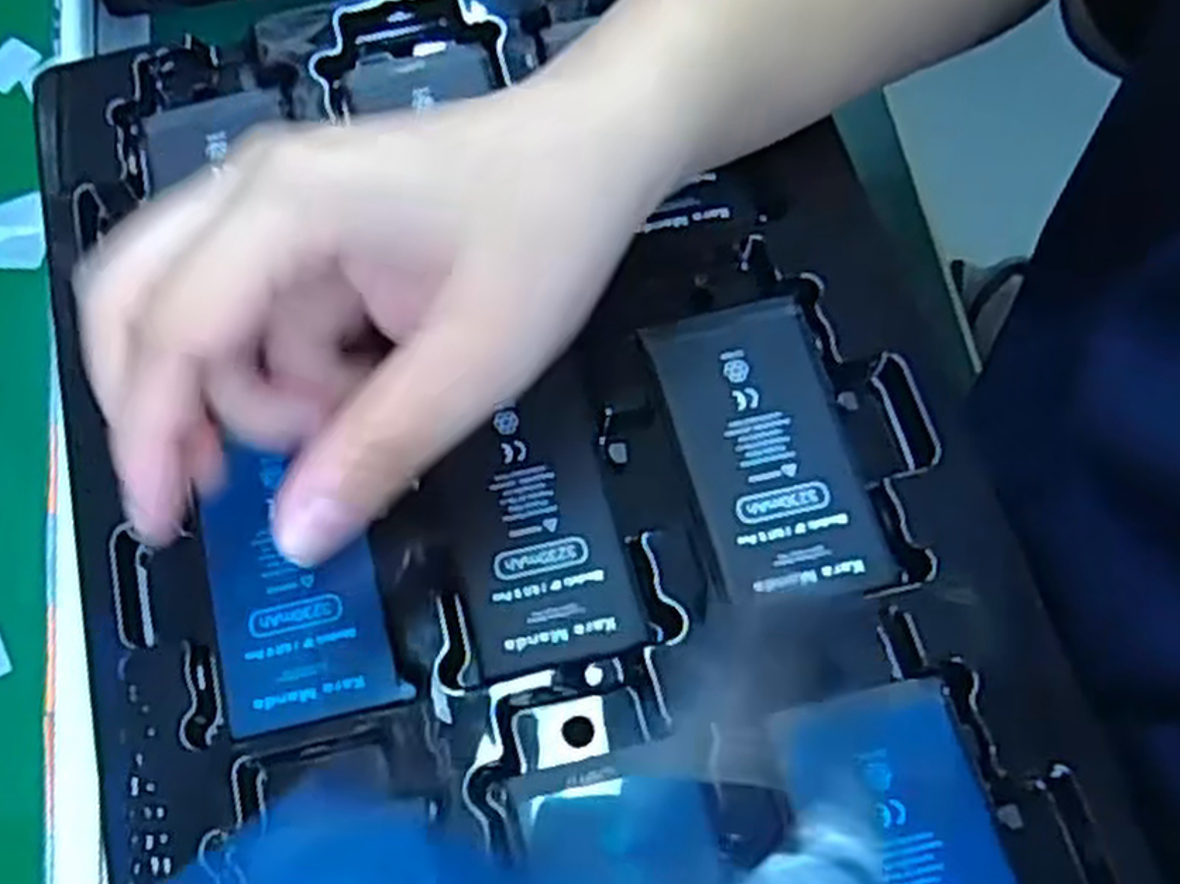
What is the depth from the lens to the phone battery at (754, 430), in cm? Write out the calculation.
Edges: (723, 309), (821, 594)
Actual span across the view ~ 7.8 cm
Span in the image = sqrt((821 - 723)**2 + (594 - 309)**2) = 301 px
Focal length ~ 1120 px
Depth = focal length * actual span / span in the image = 1120 * 7.8 / 301 = 29.0 cm
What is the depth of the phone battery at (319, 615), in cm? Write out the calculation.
Edges: (244, 448), (308, 725)
Actual span across the view ~ 7.2 cm
Span in the image = sqrt((308 - 244)**2 + (725 - 448)**2) = 284 px
Depth = focal length * actual span / span in the image = 1120 * 7.2 / 284 = 28.4 cm
